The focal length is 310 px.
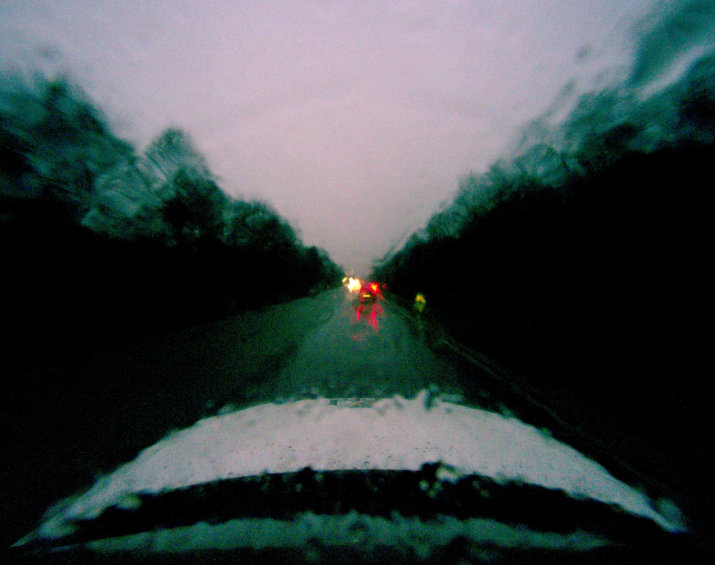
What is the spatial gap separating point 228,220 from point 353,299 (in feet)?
41.7

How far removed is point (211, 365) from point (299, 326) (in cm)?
471

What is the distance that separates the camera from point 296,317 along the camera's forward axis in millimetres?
12645

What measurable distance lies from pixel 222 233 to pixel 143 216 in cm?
969

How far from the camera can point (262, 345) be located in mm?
7481

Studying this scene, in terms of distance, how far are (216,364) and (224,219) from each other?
22710 millimetres

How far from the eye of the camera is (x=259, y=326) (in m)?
10.7

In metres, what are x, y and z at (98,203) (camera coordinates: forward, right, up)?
(12.96, -11.18, 3.29)

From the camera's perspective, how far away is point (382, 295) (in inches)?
907

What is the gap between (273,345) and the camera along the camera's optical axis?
737 centimetres

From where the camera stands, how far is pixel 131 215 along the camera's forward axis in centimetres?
1500

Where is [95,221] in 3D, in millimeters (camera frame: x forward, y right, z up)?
(12076, -10516, 2374)

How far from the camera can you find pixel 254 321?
12.0 m

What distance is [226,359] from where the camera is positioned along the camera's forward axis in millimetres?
6191

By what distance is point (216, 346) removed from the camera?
7.14 meters

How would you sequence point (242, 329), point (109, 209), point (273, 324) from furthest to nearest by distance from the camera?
point (109, 209) → point (273, 324) → point (242, 329)

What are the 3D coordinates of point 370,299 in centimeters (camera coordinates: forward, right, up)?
(2300, 76, -130)

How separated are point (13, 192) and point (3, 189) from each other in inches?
9.4

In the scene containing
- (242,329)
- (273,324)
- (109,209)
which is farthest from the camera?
(109,209)

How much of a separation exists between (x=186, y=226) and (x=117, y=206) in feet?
27.7

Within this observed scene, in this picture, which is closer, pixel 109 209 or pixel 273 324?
pixel 273 324

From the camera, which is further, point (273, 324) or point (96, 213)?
point (96, 213)
